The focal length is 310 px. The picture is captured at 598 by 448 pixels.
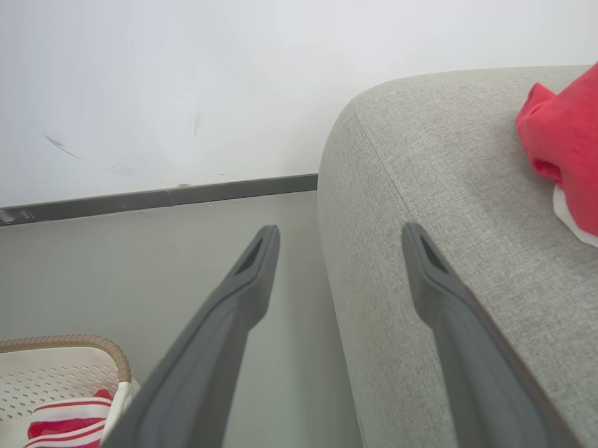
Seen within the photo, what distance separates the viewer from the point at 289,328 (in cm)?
50.6

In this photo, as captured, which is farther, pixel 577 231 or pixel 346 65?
pixel 346 65

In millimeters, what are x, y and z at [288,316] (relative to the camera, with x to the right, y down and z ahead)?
(-17, 153, 520)

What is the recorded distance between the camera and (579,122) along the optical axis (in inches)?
4.70

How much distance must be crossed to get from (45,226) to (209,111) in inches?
18.17

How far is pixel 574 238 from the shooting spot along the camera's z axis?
0.14 meters

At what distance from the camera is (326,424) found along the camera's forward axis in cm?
40.6

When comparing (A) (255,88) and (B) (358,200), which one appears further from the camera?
(A) (255,88)

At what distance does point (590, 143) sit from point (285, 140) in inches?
22.88

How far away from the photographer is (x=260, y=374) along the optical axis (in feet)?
1.51

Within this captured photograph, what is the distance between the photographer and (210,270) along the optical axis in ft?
1.97

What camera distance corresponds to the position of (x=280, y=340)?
0.49 metres

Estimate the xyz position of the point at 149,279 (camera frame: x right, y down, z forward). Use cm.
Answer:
(-27.4, 10.3, 59.6)

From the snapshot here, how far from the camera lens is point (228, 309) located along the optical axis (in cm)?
7.9

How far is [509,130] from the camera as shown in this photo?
207 mm

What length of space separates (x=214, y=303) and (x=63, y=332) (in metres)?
0.60

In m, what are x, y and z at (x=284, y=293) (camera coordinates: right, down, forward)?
(-0.024, 0.122, 0.552)

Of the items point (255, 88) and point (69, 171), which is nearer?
point (255, 88)

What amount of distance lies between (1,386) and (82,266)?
278mm

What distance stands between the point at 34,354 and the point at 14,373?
1.94 inches

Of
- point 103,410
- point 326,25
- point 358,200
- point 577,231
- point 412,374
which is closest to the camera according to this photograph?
point 577,231

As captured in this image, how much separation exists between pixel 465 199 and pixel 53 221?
0.85 m

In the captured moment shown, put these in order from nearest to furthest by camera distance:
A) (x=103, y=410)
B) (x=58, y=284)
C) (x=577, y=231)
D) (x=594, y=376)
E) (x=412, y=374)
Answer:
(x=594, y=376), (x=577, y=231), (x=412, y=374), (x=103, y=410), (x=58, y=284)
